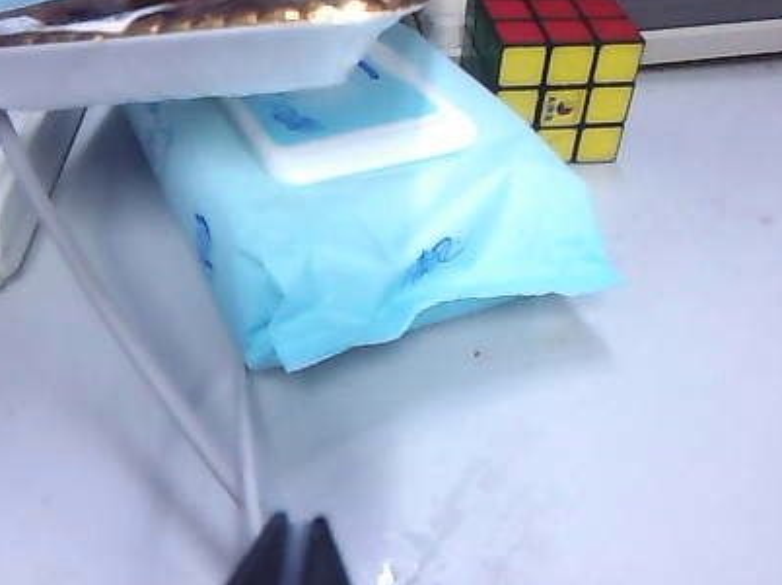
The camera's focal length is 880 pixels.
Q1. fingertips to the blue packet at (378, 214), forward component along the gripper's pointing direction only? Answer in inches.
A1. 5.8 in forward.

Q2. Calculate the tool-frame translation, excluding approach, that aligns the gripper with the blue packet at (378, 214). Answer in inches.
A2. 0.2 in right, then 2.1 in down.

